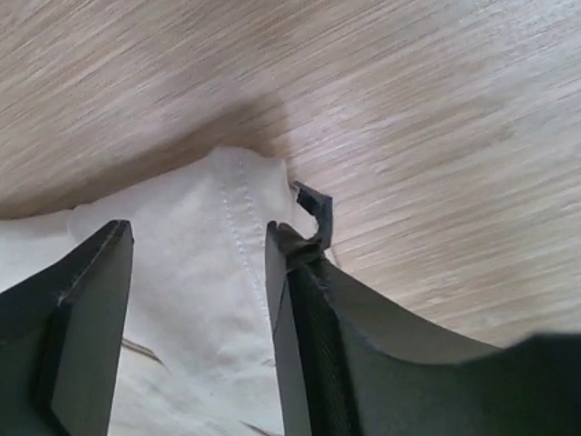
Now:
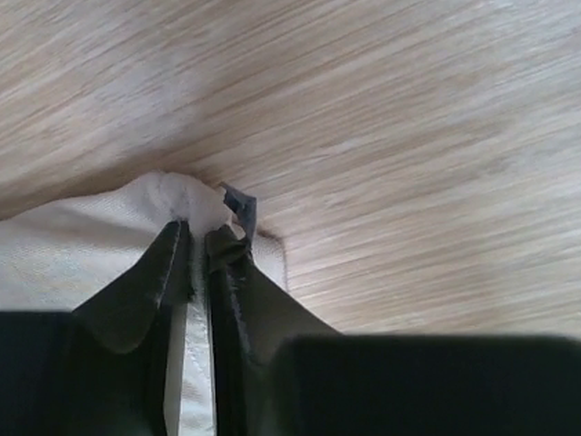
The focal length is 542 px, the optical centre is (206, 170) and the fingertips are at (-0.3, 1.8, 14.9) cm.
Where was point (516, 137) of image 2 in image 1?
[516, 109]
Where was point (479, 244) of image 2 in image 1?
[497, 203]
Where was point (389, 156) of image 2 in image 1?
[422, 128]
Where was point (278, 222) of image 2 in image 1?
[335, 189]
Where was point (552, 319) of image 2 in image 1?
[565, 273]
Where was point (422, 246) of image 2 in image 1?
[452, 206]
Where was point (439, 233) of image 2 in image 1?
[465, 194]
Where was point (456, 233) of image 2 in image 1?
[478, 194]
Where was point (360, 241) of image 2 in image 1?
[401, 203]
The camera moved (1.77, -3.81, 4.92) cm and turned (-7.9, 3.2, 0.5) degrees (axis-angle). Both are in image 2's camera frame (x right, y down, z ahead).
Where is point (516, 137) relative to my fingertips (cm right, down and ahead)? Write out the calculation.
Same point in image 1: (516, 109)
Lens distortion: small
Without the rotation = (516, 109) rotated by (7.9, -3.2, -0.5) degrees = (483, 32)
Shift in y = 32 - 137 = -105 px
Pixels from centre = 32 - 170 = -138 px
Depth = (focal length * move down - pixels from centre * move ahead) / shift = (542 * (-3.81) - (-138) * 4.92) / (-105) = (-2065.02 - (-678.96)) / (-105) = -1386.06 / (-105) = 13.2 cm
Right of the camera = (x - centre x) * depth / focal length = (516 - 206) * 13.2 / 542 = 7.5 cm
Down from the camera = (y - centre y) * depth / focal length = (137 - 170) * 13.2 / 542 = -0.8 cm
From the fingertips = (right, down, depth) - fingertips = (7.5, -0.8, 13.2) - (-0.3, 1.8, 14.9) = (7.8, -2.6, -1.7) cm
Is that point where the fingertips would close? no
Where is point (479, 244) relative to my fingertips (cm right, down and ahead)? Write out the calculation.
Same point in image 1: (497, 203)
Lens distortion: small
Without the rotation = (497, 203) rotated by (7.9, -3.2, -0.5) degrees = (459, 126)
Shift in y = 126 - 244 = -118 px
Pixels from centre = 126 - 170 = -44 px
Depth = (focal length * move down - pixels from centre * move ahead) / shift = (542 * (-3.81) - (-44) * 4.92) / (-118) = (-2065.02 - (-216.48)) / (-118) = -1848.54 / (-118) = 15.7 cm
Right of the camera = (x - centre x) * depth / focal length = (479 - 206) * 15.7 / 542 = 7.9 cm
Down from the camera = (y - centre y) * depth / focal length = (244 - 170) * 15.7 / 542 = 2.1 cm
From the fingertips = (right, down, depth) - fingertips = (7.9, 2.1, 15.7) - (-0.3, 1.8, 14.9) = (8.2, 0.3, 0.8) cm
Is that point where the fingertips would close? no
